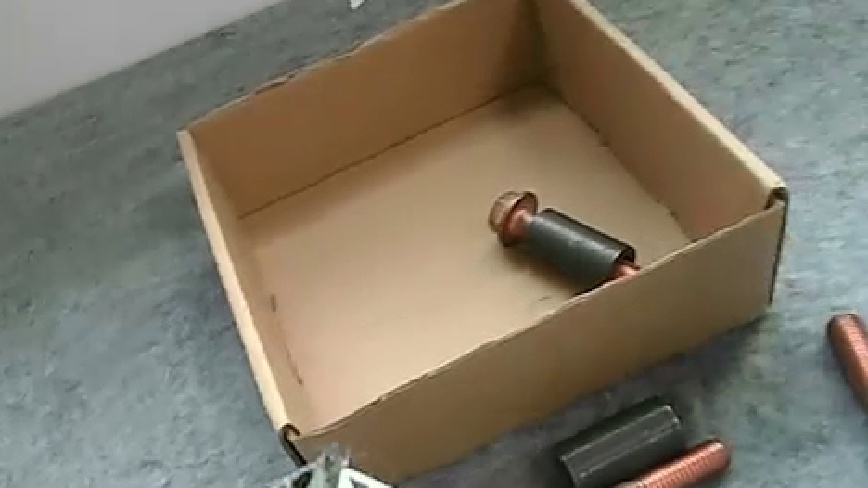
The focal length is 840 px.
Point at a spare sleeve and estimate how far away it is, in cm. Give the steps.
Pixel: (624, 442)
Edges: (566, 473), (678, 418)
Size in pixels = √((678 − 566)² + (473 − 418)²) = 125 px
Actual size ≈ 3.4 cm
Depth = focal length × actual size / size in pixels = 840 × 3.4 / 125 = 22.8 cm
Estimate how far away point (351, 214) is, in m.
0.339
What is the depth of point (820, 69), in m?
0.312
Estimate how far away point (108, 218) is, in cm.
38.9
